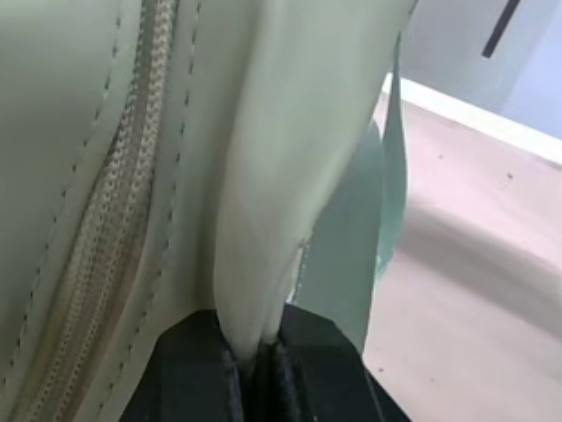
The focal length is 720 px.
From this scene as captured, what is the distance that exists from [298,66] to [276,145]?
11 millimetres

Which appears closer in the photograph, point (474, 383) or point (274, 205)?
point (274, 205)

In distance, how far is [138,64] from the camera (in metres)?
0.094

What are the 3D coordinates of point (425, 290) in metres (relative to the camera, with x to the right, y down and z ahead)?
(0.076, 0.043, 0.390)

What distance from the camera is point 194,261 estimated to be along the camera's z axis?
0.093 meters

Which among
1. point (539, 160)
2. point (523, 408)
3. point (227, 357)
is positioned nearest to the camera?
point (227, 357)

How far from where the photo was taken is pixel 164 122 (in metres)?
0.093

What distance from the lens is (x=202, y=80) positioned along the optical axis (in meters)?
0.094

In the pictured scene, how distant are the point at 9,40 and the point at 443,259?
369 millimetres

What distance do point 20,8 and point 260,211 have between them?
41 mm

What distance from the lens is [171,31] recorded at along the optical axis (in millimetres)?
95

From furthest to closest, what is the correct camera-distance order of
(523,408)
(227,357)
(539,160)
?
(539,160), (523,408), (227,357)

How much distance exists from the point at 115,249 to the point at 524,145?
678 mm

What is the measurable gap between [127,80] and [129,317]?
0.031m

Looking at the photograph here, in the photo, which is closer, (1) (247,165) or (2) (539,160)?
(1) (247,165)

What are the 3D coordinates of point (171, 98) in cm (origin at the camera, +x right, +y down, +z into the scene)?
(-1.4, -1.4, 9.3)

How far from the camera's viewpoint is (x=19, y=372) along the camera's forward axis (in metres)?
0.097

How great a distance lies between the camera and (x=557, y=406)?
334mm

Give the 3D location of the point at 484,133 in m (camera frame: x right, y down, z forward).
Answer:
(0.190, -0.072, 0.721)

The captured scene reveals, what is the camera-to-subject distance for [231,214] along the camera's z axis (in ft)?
0.287

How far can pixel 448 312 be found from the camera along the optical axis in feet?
1.242
